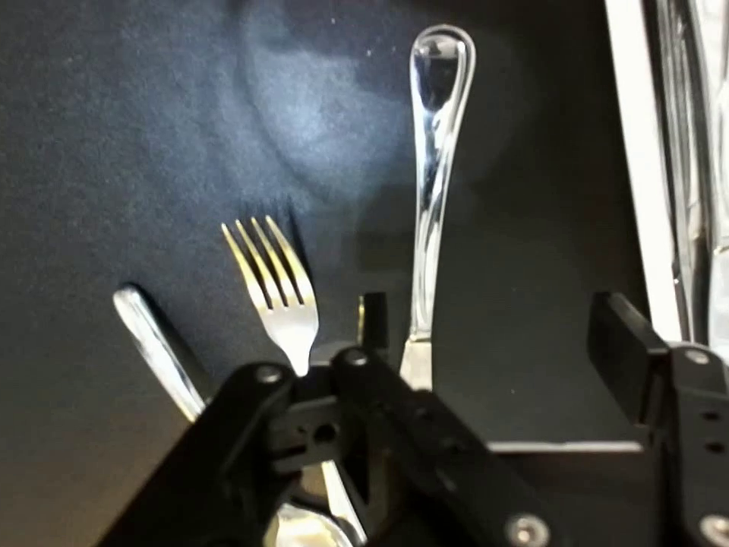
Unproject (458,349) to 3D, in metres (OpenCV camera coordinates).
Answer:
(0.040, 0.032, 0.236)

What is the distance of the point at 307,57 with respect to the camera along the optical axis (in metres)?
0.202

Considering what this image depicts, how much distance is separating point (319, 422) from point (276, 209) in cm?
12.2

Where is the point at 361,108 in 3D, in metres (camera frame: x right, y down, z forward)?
(-0.001, -0.061, 0.206)

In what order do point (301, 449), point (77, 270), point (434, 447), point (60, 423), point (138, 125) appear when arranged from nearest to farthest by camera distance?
point (434, 447) → point (301, 449) → point (138, 125) → point (77, 270) → point (60, 423)

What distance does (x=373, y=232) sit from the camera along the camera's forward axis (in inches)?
8.72

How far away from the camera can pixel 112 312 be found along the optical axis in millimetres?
240

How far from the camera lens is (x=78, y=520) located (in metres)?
0.279

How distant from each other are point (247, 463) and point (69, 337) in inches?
7.32

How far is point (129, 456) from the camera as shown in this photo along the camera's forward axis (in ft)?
0.868

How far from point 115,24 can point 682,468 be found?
217mm

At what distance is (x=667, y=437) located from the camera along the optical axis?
3.65 inches

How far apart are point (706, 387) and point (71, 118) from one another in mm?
222

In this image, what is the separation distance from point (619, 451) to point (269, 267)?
0.162m

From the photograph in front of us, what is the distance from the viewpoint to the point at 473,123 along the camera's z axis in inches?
8.08

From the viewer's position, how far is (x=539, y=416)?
0.244m

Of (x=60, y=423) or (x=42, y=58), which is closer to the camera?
(x=42, y=58)

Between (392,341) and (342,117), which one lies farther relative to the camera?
(392,341)

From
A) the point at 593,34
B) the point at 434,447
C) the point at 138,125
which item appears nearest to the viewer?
the point at 434,447

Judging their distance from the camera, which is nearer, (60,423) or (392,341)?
(392,341)

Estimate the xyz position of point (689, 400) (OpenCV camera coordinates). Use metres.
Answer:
(0.058, 0.023, 0.096)

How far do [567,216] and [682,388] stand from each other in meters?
0.123

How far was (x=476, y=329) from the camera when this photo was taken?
232 millimetres
